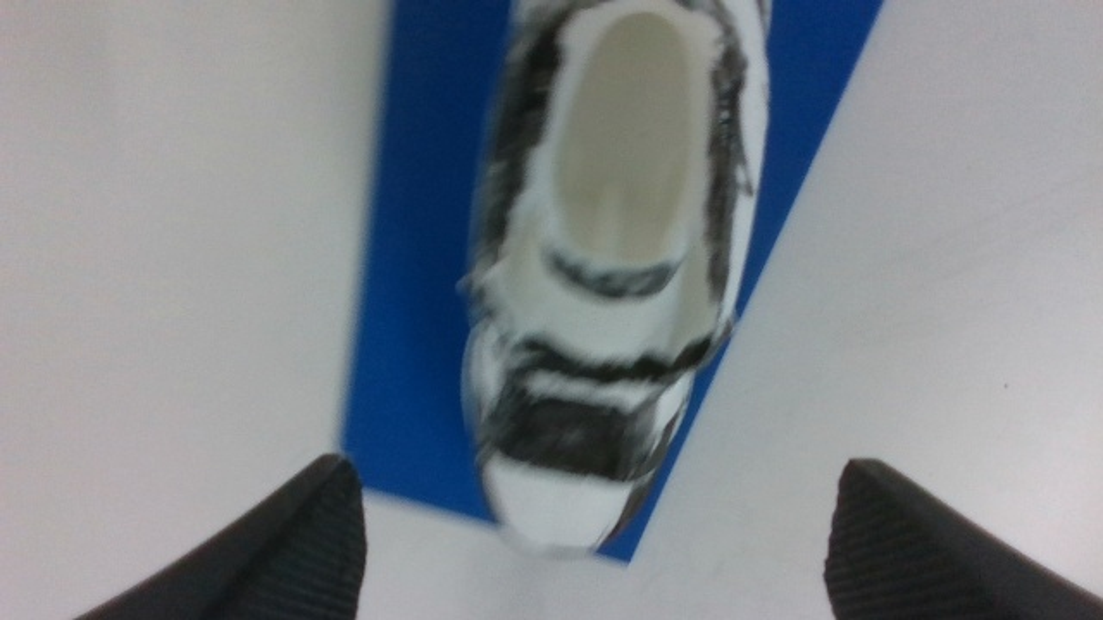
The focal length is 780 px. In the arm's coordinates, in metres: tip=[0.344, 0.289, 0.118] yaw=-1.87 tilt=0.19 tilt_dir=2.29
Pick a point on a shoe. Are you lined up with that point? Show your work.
Shoe: at (579, 398)
Spot straight below the gripper: (601, 360)
Error right in the picture ≈ -0.004 m
Error up in the picture ≈ -0.010 m
Picture right, in the arm's axes = (cos(yaw), sin(yaw)) = (cos(-1.87), sin(-1.87)) = (-0.295, -0.956)
Picture up, in the arm's axes = (-sin(yaw), cos(yaw)) = (0.956, -0.295)
Move = error right * picture right + error up * picture up = -0.004 * (-0.295, -0.956) + (-0.010) * (0.956, -0.295) = (-0.008, 0.007) m
Goal = tip + move = (0.344, 0.289) + (-0.008, 0.007) = (0.336, 0.296) m
Length of the move = sqrt((-0.008)^2 + 0.007^2) = 0.011 m
Lined up (within 0.02 m)? 0.011 < 0.02, so yes
